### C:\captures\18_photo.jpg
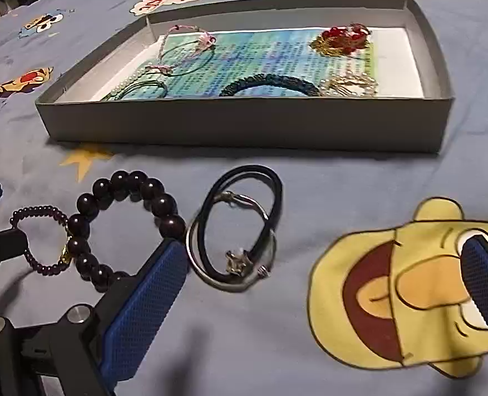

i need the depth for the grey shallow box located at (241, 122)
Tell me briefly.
18.4 cm or so.
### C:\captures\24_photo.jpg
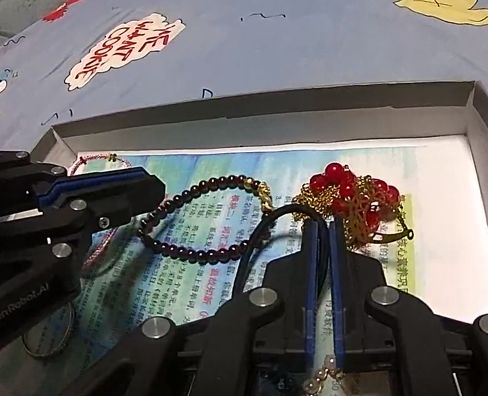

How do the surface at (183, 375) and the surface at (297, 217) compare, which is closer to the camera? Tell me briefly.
The surface at (183, 375), by the look of it.
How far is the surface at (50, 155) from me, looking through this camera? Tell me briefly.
I'd estimate 24.2 cm.
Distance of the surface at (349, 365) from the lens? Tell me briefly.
6.9 cm.
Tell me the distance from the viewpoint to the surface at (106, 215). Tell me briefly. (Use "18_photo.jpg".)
20.6 cm from the camera.
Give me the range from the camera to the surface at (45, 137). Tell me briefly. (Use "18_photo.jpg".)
Estimated at 26.5 cm.
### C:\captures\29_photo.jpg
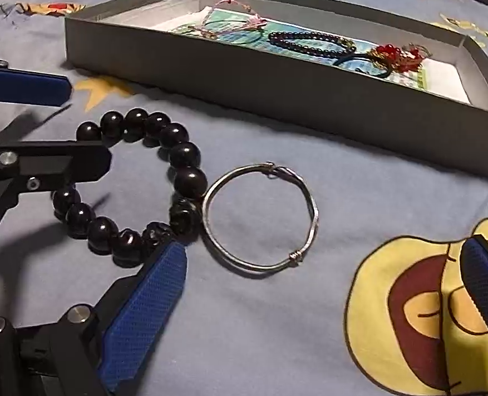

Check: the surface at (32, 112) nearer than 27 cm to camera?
Yes.
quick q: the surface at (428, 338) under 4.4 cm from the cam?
No.
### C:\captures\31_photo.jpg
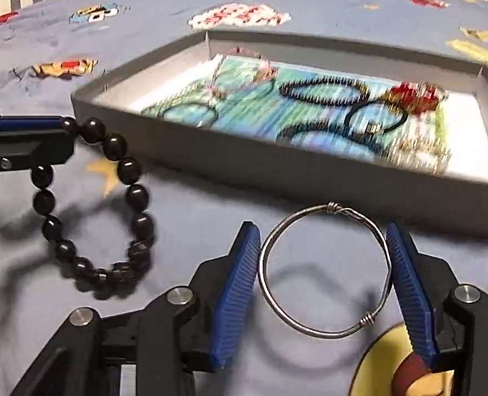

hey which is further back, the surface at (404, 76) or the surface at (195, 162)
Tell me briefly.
My answer is the surface at (404, 76).
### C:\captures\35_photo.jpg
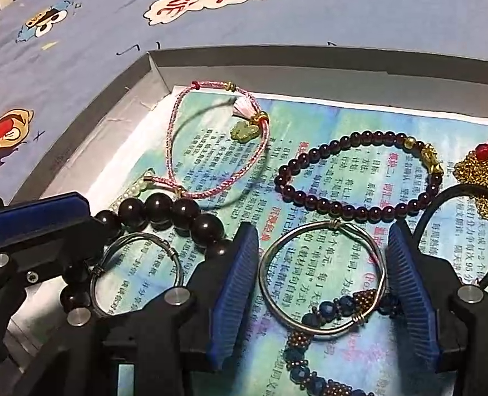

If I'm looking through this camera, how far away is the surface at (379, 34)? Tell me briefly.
Somewhere near 21.5 cm.
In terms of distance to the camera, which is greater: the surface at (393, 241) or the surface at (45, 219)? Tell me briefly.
The surface at (45, 219), by depth.
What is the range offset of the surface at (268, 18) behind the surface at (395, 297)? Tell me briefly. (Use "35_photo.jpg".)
The surface at (268, 18) sits 15.5 cm further back.
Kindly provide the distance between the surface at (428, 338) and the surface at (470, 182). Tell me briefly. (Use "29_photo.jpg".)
~8.3 cm
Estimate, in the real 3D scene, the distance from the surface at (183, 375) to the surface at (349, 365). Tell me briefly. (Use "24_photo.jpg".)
The distance is about 3.9 cm.
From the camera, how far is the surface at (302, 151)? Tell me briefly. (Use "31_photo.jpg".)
I'd estimate 15.1 cm.
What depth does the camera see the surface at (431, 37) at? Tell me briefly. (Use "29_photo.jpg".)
I'd estimate 25.8 cm.
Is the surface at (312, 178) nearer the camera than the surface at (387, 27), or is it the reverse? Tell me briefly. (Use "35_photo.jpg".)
The surface at (312, 178) is closer.
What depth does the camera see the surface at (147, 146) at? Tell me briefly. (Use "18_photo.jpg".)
Roughly 22.4 cm from the viewpoint.
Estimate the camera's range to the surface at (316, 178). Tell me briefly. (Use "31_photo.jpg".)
The camera is 15.8 cm from the surface at (316, 178).
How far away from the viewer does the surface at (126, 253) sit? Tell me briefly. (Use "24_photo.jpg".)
About 17.8 cm.
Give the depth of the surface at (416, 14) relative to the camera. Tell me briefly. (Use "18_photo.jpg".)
Around 23.4 cm.
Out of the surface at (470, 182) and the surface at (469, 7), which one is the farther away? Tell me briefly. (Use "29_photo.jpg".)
It would be the surface at (469, 7).
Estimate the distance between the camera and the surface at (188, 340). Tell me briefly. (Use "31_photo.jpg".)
The depth is 7.5 cm.
